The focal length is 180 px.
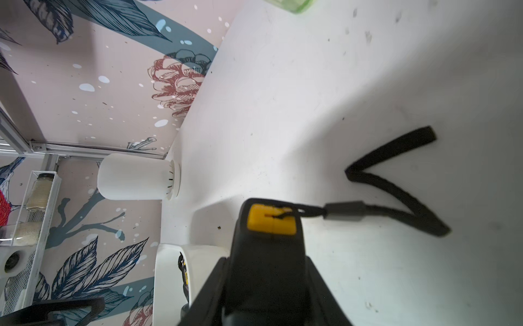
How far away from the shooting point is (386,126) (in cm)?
11.4

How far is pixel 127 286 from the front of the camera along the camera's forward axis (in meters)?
0.684

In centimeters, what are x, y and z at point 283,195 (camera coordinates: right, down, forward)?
(2.1, 3.2, 18.2)

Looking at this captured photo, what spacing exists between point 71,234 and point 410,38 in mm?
978

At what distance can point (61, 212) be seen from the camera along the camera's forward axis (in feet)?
2.119

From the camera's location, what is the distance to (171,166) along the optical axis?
0.540 m

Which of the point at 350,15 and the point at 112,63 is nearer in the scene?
the point at 350,15

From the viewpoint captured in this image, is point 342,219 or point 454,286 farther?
point 342,219

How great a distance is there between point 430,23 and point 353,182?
93mm

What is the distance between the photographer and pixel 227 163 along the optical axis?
288mm

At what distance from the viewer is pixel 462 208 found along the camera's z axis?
85mm

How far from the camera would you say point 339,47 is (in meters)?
0.145

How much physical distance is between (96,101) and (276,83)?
1.991 feet

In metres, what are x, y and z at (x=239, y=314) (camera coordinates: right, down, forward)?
(-0.008, 0.051, 0.066)

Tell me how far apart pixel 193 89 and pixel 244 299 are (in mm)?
550

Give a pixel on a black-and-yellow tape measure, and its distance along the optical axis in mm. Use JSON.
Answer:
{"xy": [269, 225], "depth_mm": 76}

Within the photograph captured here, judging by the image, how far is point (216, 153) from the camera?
33.0 cm

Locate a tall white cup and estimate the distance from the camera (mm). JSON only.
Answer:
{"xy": [136, 176], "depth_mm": 471}

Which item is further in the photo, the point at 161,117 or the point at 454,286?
the point at 161,117
